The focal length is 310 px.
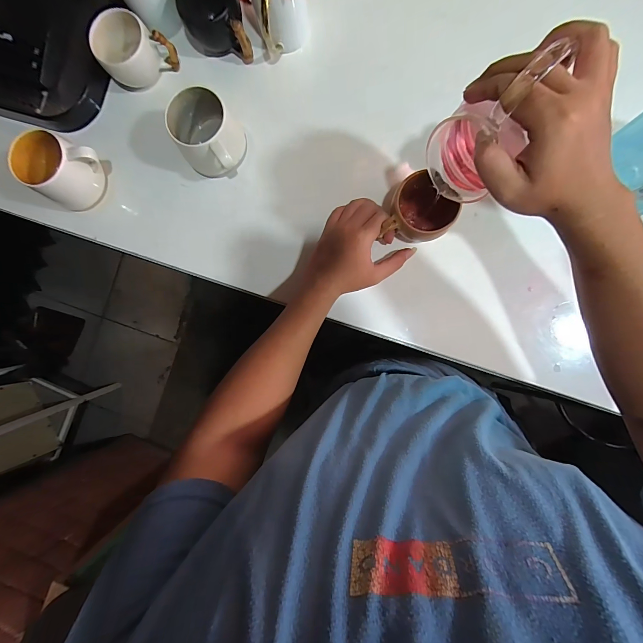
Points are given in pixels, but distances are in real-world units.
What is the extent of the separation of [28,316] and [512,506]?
6.373 ft

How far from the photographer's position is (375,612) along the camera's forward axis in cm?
13.8

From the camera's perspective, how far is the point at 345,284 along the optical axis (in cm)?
39.5

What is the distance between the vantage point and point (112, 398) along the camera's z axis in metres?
1.42

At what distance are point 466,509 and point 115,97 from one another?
669mm

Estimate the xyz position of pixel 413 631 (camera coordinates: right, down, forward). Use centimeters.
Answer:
(3.9, 13.0, 12.9)

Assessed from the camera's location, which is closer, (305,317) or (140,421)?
(305,317)

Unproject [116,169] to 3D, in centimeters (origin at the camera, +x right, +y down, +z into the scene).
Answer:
(-31.5, -23.3, 47.3)

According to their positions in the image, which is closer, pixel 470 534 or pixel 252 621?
pixel 252 621

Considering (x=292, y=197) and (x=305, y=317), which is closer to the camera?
(x=305, y=317)

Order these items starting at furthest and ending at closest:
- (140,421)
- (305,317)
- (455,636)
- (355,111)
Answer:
1. (140,421)
2. (355,111)
3. (305,317)
4. (455,636)

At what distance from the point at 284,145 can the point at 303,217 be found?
107mm

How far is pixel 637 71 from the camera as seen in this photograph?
0.50 m

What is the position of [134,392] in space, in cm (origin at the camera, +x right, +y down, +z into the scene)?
(-87.2, 33.1, 143.9)

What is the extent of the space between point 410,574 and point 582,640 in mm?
68

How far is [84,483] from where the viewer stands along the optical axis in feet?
3.55

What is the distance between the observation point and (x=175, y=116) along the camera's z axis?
0.39m

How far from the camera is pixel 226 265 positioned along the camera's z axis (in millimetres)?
458

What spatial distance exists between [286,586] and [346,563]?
31mm

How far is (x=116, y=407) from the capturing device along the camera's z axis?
4.687 ft

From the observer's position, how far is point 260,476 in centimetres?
23.3

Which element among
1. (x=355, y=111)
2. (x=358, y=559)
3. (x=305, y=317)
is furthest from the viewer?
(x=355, y=111)

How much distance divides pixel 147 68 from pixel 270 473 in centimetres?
55.8
